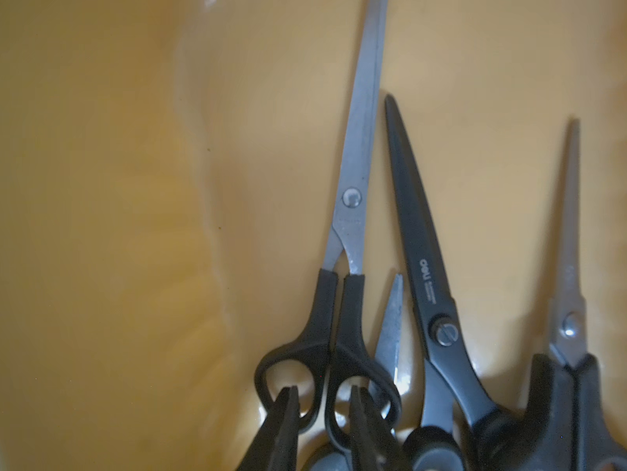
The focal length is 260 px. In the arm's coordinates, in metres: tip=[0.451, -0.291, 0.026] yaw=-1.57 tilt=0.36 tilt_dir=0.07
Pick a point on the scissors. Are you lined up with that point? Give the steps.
Scissors: at (350, 362)
Spot straight below the gripper: (329, 383)
Offset right in the picture ≈ 0.007 m
Offset up in the picture ≈ 0.009 m
Picture right, in the arm's axes = (cos(yaw), sin(yaw)) = (cos(-1.57), sin(-1.57)) = (0.001, -1.000)
Picture up, in the arm's axes = (-sin(yaw), cos(yaw)) = (1.000, 0.001)
Move = offset right * picture right + offset up * picture up = 0.007 * (0.001, -1.000) + 0.009 * (1.000, 0.001) = (0.009, -0.007) m
Target = tip + move = (0.451, -0.291) + (0.009, -0.007) = (0.460, -0.298) m
Length of the move = sqrt(0.009^2 + (-0.007)^2) = 0.011 m
Lined up (within 0.02 m)? 0.011 < 0.02, so yes
